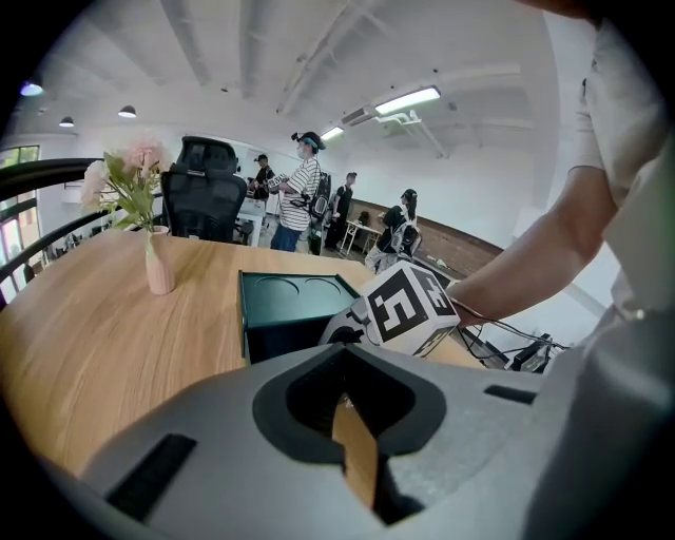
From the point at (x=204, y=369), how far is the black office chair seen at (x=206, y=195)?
Estimated: 86.3 cm.

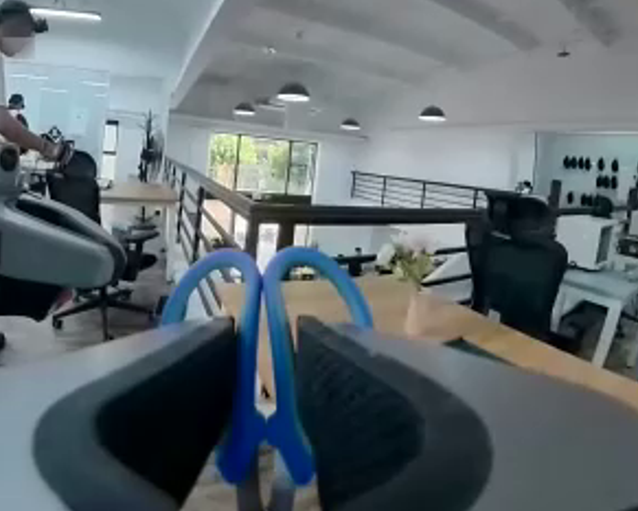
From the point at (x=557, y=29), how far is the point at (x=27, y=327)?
Estimated: 747.5 cm.

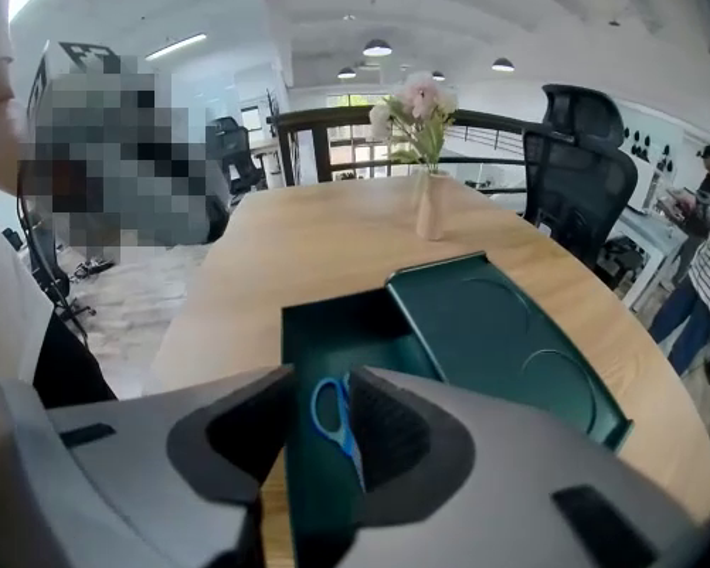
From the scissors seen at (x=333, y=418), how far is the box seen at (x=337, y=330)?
Estimated: 9.5 cm.

